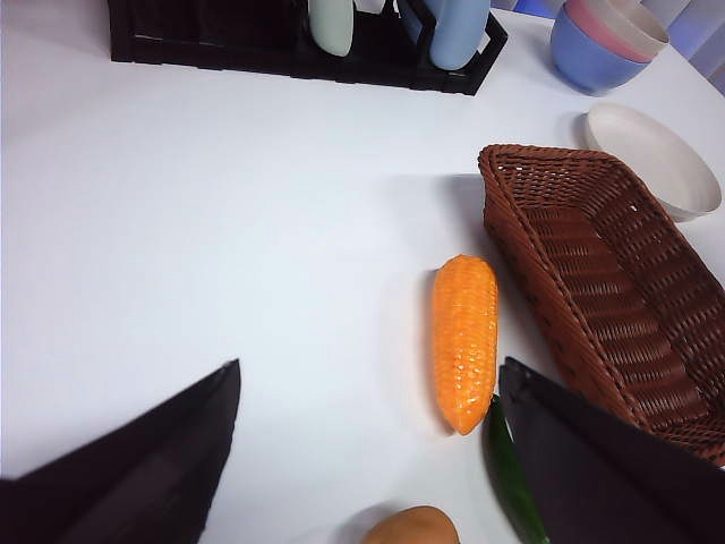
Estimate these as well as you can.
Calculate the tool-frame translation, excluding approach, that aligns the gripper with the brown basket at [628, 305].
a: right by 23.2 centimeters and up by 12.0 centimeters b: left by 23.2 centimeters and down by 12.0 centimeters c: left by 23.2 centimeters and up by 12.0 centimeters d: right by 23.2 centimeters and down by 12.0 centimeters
d

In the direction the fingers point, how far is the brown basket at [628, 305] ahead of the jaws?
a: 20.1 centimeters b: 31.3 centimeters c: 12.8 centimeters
b

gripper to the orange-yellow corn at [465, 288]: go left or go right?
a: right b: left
a

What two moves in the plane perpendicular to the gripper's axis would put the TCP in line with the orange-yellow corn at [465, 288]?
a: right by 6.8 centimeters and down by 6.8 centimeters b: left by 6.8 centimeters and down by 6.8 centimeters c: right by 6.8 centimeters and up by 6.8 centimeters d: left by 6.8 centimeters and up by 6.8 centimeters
a

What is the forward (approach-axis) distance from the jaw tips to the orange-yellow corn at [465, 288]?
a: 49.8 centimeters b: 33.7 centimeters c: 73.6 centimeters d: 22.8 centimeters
d

